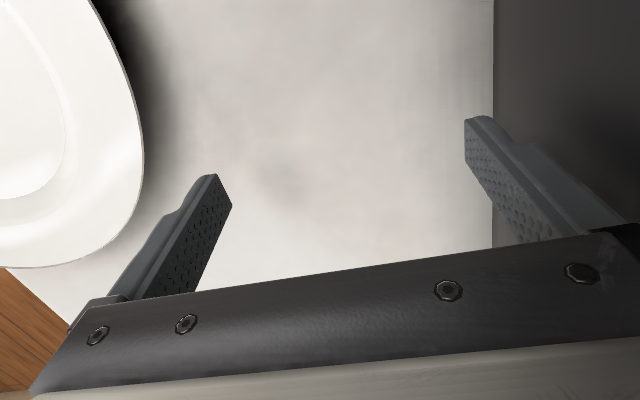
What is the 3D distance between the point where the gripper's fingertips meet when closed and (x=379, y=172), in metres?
0.045

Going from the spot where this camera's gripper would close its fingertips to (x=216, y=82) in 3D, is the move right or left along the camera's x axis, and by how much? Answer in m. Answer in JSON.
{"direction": "left", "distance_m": 0.059}

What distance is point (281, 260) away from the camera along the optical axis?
23.2 cm

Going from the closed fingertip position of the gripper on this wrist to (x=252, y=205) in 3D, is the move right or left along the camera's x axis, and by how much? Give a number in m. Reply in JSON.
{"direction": "left", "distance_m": 0.050}

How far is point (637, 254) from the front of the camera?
0.066 m

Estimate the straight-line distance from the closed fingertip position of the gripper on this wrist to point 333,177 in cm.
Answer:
4.0

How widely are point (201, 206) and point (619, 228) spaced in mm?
132

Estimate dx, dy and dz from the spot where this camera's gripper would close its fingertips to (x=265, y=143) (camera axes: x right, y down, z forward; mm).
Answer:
(-38, -16, 30)

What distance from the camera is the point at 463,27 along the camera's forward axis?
14.6 centimetres

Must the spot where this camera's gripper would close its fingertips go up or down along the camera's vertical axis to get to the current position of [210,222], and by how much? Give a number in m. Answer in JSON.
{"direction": "down", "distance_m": 0.025}

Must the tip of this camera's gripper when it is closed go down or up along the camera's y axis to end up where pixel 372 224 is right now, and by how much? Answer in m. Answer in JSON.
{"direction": "down", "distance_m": 0.031}

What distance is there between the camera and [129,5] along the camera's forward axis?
5.80 inches

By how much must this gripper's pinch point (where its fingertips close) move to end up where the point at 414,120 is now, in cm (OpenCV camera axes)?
(4.1, -2.6, 1.9)

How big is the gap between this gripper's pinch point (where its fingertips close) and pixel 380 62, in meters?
0.053

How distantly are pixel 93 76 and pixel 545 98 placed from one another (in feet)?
0.605

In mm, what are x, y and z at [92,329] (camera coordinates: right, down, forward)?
(-49, 28, 72)

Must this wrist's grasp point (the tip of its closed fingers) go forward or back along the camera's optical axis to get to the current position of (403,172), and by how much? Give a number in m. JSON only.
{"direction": "forward", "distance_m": 0.036}

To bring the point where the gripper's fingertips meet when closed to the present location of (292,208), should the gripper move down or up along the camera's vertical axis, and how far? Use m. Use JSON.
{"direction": "down", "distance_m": 0.021}

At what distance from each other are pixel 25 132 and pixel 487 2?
239 millimetres

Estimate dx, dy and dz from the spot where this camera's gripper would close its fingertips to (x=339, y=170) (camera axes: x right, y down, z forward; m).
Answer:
(0.003, -0.002, 0.037)
